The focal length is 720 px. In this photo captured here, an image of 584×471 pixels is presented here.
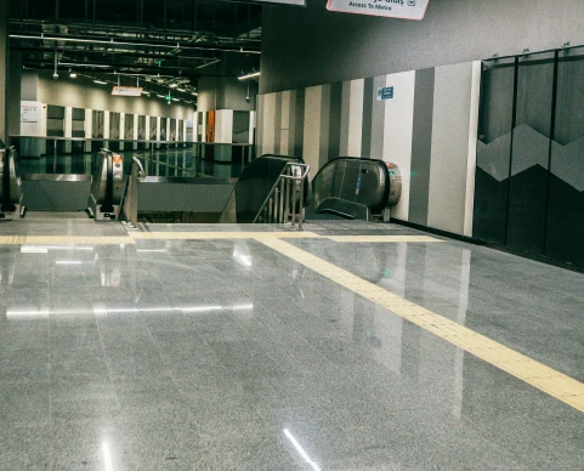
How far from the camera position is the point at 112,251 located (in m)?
7.11

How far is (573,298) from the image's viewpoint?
5796 millimetres

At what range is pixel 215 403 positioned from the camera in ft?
10.8

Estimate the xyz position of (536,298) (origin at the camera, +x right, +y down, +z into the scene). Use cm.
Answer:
(193, 49, 576)

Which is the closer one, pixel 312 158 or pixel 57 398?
pixel 57 398

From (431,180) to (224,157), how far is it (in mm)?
19795

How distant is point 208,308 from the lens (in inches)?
197

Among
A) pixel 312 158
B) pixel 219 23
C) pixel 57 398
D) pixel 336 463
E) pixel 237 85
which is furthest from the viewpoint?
pixel 237 85

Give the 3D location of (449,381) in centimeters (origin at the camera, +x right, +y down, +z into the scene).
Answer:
(79, 73, 369)

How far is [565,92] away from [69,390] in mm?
5639

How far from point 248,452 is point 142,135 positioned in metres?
42.9

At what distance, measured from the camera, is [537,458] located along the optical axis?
2.83 meters

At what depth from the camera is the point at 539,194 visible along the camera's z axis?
7.51 metres

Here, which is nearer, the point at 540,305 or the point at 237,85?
the point at 540,305

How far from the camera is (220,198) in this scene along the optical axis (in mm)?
19310

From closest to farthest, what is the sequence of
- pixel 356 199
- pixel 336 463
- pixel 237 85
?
1. pixel 336 463
2. pixel 356 199
3. pixel 237 85

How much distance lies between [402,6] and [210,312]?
5271 mm

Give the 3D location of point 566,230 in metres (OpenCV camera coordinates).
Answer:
(2.69, -0.06, 7.12)

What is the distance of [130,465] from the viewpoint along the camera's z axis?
264cm

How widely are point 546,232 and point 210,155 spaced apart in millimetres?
24898

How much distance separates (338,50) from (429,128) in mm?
3719

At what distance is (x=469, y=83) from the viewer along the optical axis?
865cm
